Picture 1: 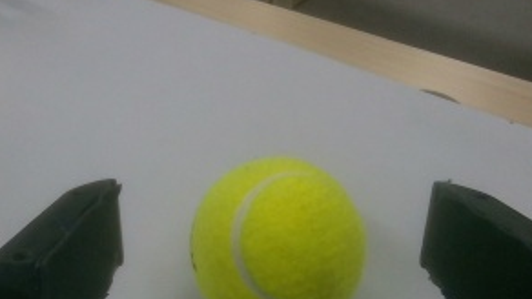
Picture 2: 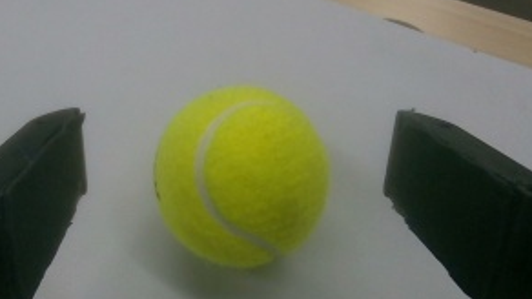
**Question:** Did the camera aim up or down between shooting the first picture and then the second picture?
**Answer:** down

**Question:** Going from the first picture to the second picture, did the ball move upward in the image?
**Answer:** yes

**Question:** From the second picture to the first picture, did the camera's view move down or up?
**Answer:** up

